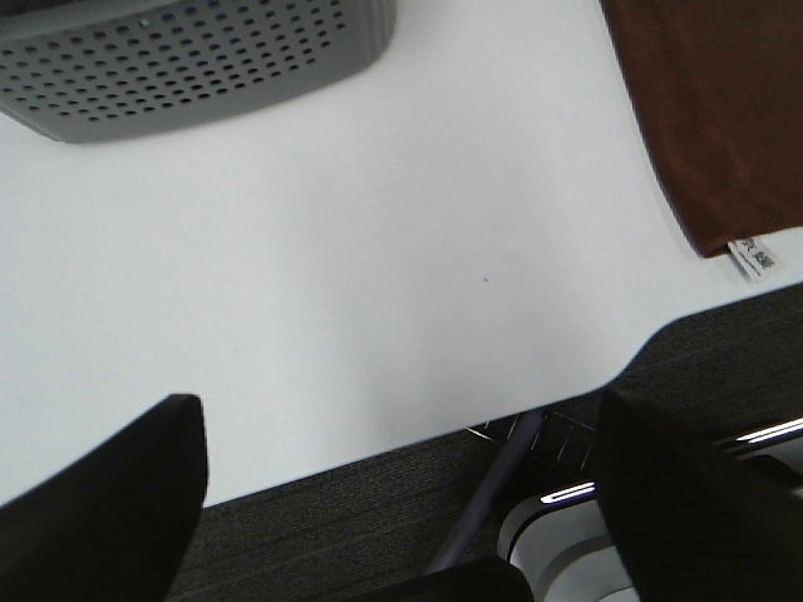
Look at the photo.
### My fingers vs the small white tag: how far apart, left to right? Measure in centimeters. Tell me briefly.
Approximately 20 centimeters right.

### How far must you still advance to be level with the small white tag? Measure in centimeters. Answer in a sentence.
The small white tag is 22 centimeters ahead.

